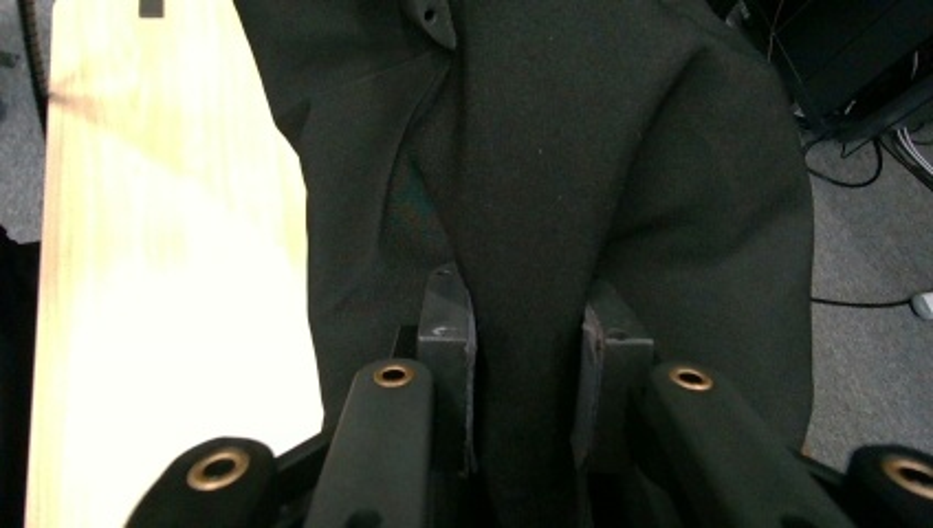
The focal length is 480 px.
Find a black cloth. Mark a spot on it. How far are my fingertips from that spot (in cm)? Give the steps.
Where the fingertips would meet: pixel (503, 291), depth ≈ 11.2 cm
Black cloth: pixel (546, 141), depth ≈ 8.8 cm
Ahead = object depth - fingertip depth = 8.8 - 11.2 = -2.4 cm
Right of the fingertips ≈ 0.6 cm
Down from the fingertips ≈ -2.9 cm
Total distance = sqrt(ahead^2 + right^2 + down^2) = sqrt((-2.4)^2 + 0.6^2 + (-2.9)^2) = 3.8 cm
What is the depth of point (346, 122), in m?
0.139
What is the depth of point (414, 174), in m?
0.129
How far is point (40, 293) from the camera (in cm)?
37.3
